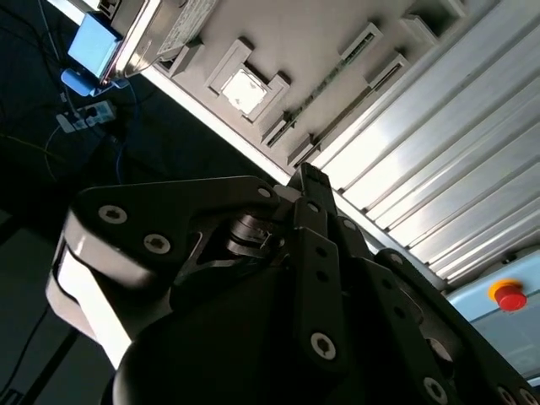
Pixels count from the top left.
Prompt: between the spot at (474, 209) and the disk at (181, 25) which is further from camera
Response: The spot at (474, 209)

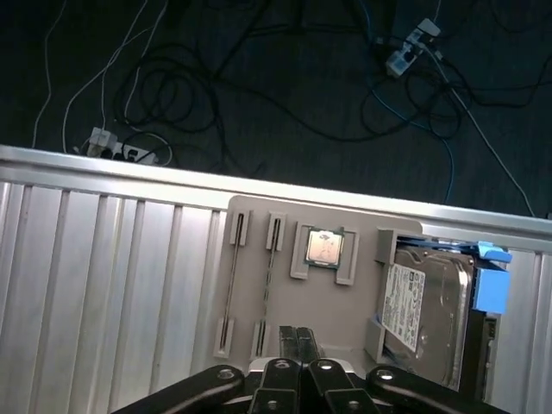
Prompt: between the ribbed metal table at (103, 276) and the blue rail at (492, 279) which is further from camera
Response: The ribbed metal table

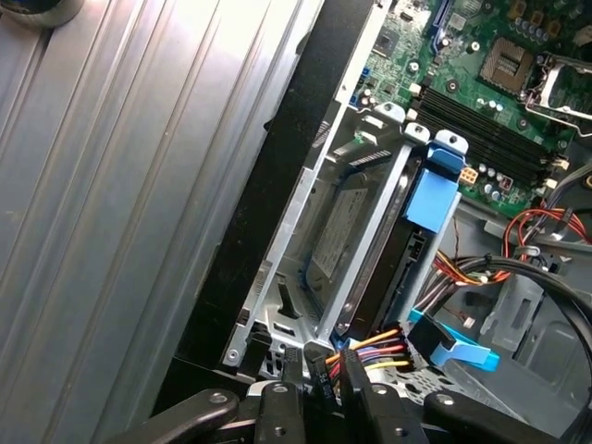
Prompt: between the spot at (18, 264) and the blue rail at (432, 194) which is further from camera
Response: The spot at (18, 264)

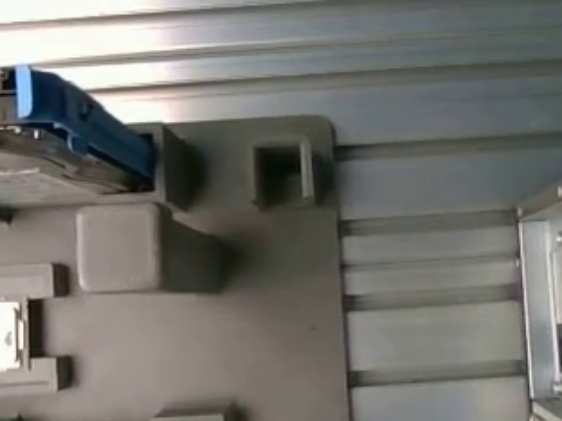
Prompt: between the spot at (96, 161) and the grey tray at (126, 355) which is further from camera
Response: The grey tray at (126, 355)

